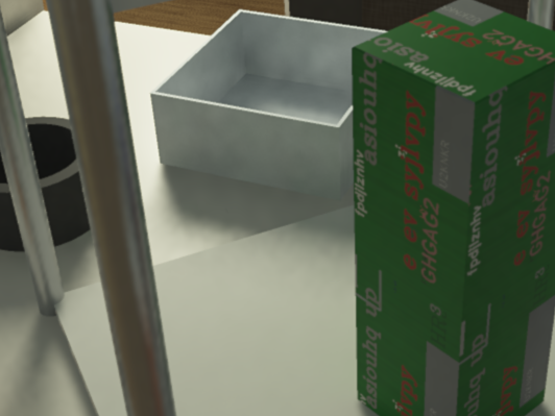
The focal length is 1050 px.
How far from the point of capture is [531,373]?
20.92 inches

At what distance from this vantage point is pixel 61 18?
0.904ft

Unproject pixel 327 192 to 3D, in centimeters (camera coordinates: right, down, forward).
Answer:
(3.5, -1.1, 73.3)

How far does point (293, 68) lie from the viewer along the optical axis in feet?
2.83

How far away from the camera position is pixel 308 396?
1.868ft

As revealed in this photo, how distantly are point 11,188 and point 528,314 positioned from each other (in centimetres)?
29.3

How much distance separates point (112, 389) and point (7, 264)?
0.15 metres

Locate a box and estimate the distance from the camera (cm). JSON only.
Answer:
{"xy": [460, 218], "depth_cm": 43.4}

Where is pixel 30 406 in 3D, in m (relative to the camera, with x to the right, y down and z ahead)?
(-0.137, 0.110, 0.588)

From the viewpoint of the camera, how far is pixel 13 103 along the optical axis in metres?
0.56

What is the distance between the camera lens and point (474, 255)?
1.463 feet

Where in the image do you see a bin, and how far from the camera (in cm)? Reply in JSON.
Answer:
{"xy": [267, 81], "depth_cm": 87.3}

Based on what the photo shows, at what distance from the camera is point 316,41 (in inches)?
33.07

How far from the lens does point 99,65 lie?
0.931ft
